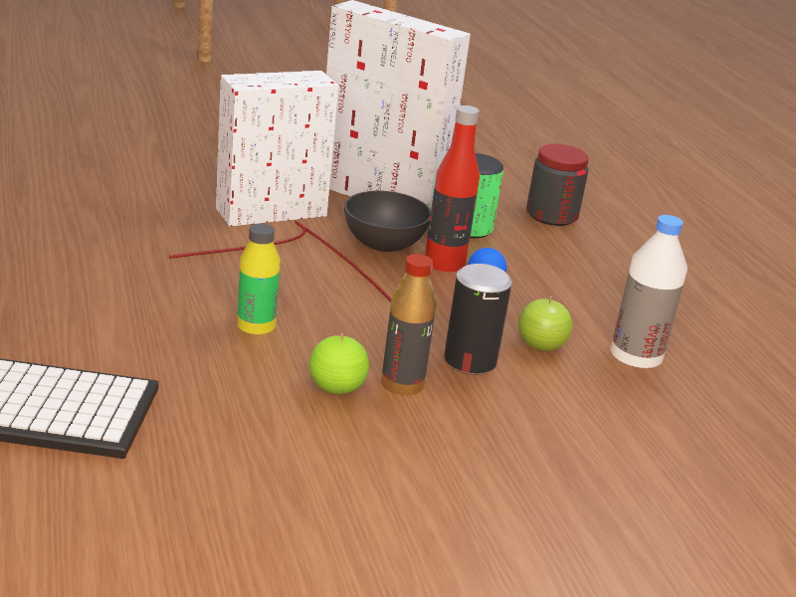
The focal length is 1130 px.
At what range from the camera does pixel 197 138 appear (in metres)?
1.911

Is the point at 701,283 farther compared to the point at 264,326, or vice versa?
the point at 701,283

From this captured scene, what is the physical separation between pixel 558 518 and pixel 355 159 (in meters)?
0.772

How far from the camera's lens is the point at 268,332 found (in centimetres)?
139.6

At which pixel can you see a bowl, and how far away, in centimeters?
[386, 215], 168.1 centimeters

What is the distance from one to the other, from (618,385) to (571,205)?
446mm

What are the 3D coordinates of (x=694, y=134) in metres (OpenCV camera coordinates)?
(0.581, -0.321, 2.212)

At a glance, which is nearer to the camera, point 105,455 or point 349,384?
point 105,455

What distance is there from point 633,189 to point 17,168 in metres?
1.008

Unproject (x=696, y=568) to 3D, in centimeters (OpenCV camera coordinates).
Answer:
(29.2, 26.5, 110.6)

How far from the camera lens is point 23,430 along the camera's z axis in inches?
45.39

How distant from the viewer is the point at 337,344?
1.272 metres

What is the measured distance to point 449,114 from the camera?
5.405 feet

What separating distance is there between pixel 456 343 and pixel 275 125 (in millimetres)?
453

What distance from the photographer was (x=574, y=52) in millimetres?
2617

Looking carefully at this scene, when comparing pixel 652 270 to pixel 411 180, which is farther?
pixel 411 180

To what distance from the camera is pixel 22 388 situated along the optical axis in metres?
1.210

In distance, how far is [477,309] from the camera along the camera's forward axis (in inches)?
51.83
